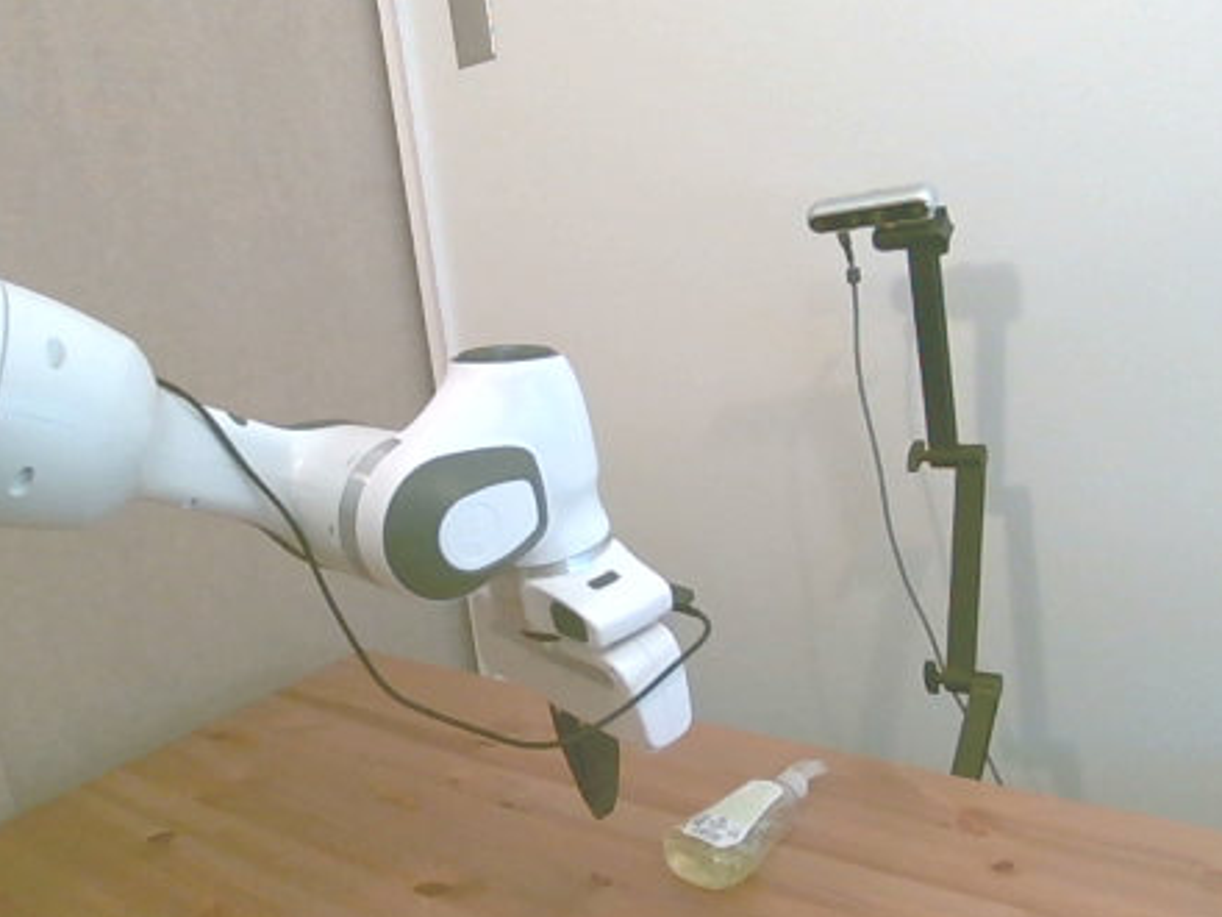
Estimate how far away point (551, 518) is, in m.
0.669
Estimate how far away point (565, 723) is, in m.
0.775
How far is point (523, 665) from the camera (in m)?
0.777
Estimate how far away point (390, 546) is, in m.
0.600
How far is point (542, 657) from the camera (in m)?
0.748
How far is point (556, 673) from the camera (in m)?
0.741
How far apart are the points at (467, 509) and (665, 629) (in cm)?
15.6
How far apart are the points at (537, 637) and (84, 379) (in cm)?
34.8
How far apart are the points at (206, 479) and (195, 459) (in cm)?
1.4
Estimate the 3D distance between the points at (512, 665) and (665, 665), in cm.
15.5
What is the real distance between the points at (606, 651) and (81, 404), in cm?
33.5
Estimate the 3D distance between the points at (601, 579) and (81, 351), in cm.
33.6
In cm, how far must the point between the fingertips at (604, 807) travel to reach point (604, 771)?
4.2
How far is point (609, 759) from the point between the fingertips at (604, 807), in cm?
4.9
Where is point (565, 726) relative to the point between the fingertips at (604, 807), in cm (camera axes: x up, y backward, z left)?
6.3, 2.3, 2.9
